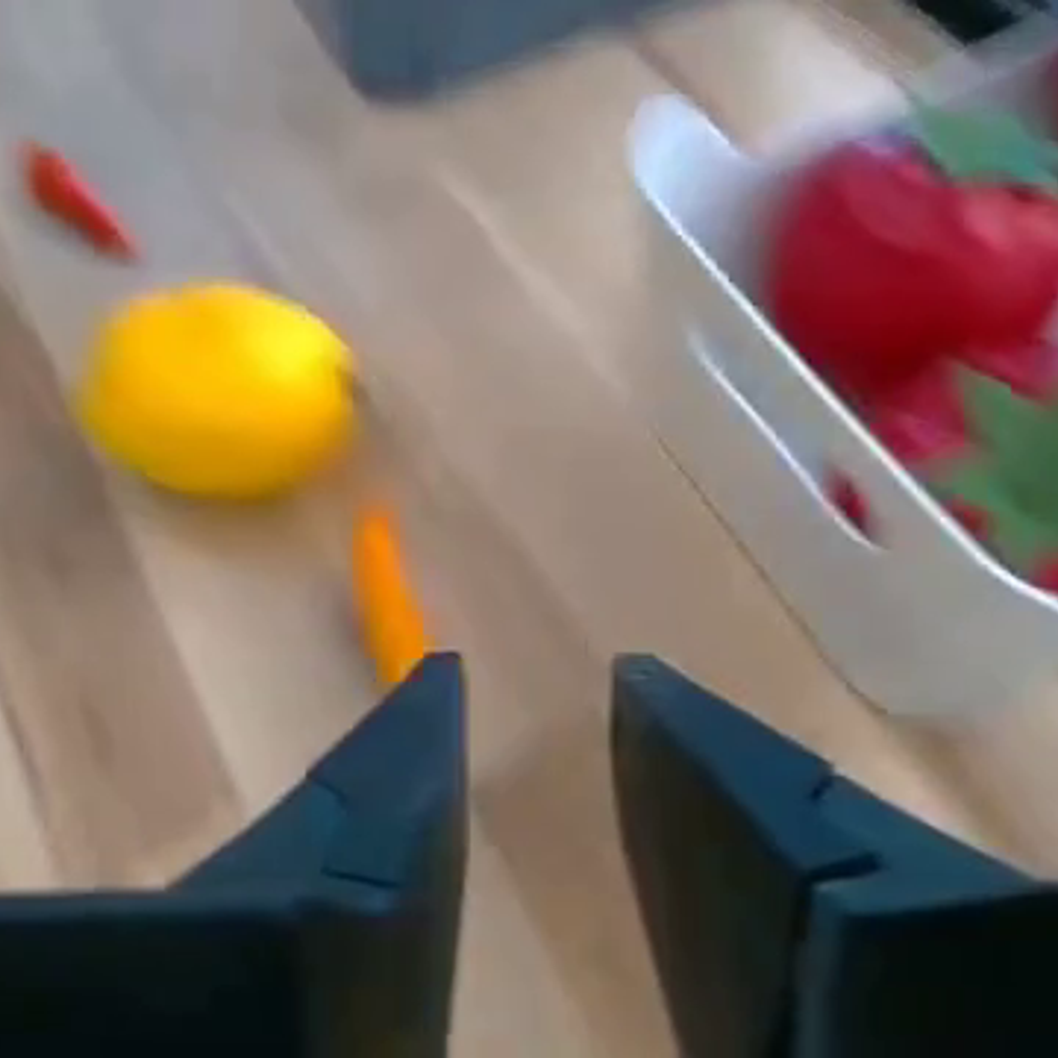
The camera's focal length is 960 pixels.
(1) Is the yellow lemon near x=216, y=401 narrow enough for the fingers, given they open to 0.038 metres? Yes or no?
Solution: No.
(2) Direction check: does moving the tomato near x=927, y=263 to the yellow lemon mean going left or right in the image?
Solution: Left.
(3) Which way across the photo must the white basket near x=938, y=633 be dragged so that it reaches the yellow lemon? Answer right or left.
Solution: Left.
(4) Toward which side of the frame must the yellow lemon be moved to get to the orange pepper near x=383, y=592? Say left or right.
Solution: Right.
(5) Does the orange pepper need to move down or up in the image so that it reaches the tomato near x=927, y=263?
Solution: Up.
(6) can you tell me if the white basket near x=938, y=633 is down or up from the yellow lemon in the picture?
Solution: Down.
